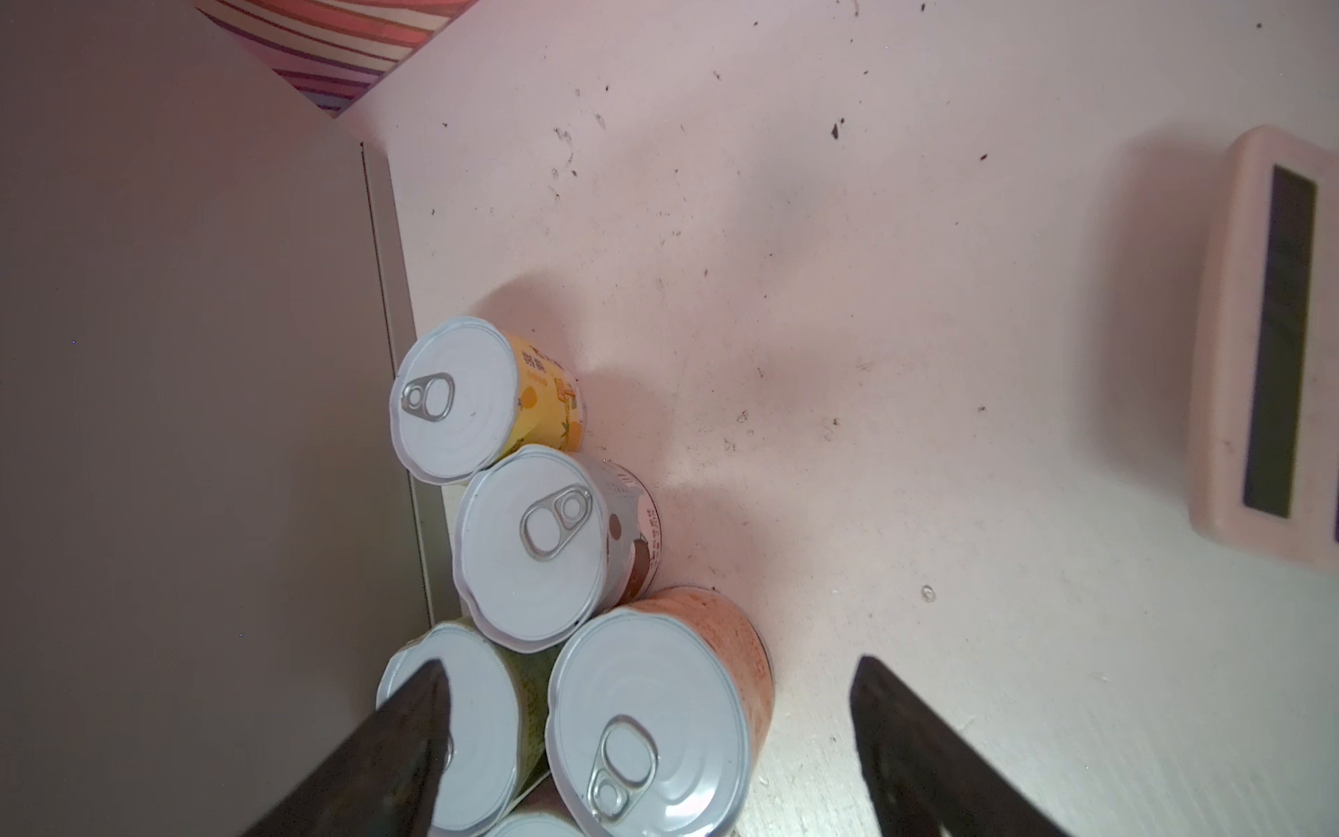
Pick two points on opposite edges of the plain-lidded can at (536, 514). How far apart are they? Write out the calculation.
Actual span ≈ 7.0 cm
Endpoints: (505, 459), (594, 613)
Span in the image = √((594 − 505)² + (613 − 459)²) = 178 px
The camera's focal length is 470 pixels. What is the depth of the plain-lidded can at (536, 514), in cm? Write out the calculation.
Distance = focal length × actual span / span in the image = 470 × 7.0 / 178 = 18.5 cm
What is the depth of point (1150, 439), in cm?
17.0
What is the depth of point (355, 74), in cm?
41.4
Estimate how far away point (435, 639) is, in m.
0.198
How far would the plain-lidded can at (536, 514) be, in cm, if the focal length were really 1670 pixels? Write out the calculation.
Distance = focal length × actual span / span in the image = 1670 × 7.0 / 178 = 65.7 cm
